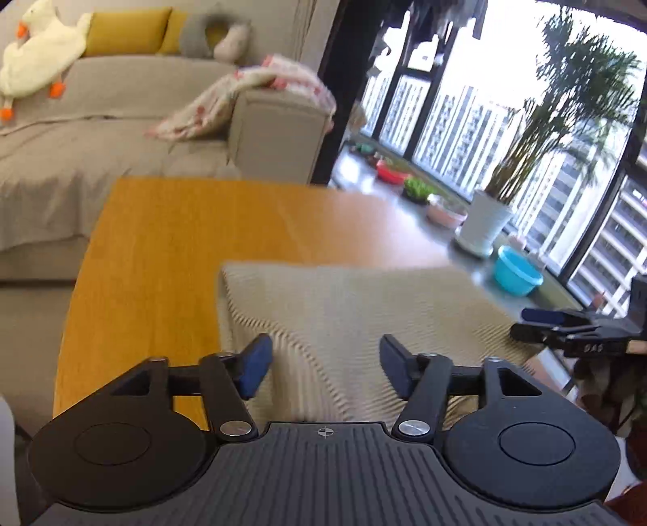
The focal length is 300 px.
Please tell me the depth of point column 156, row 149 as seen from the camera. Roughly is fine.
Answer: ~0.7 m
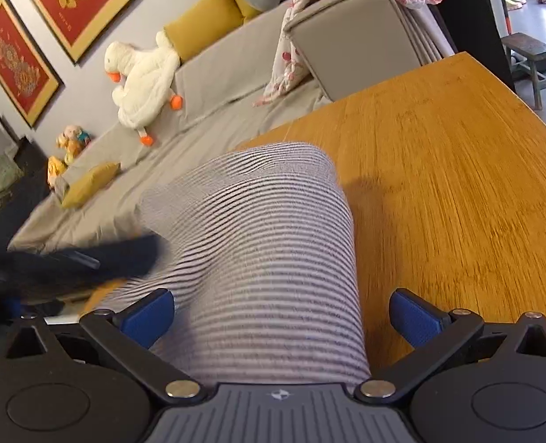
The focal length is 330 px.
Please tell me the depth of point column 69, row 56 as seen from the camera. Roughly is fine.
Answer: ~1.6 m
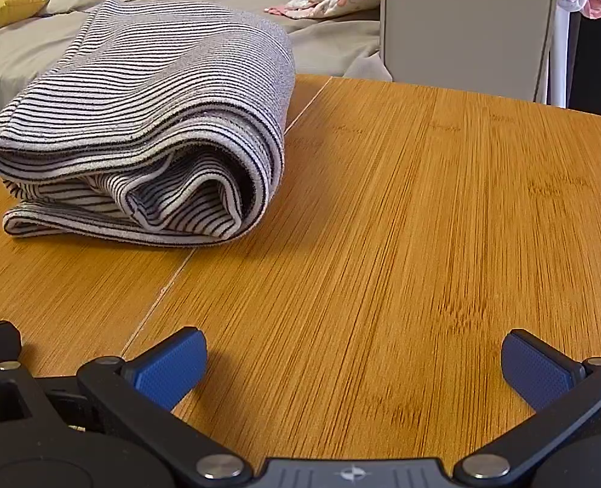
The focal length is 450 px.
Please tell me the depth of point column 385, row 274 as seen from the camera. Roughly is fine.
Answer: ~0.2 m
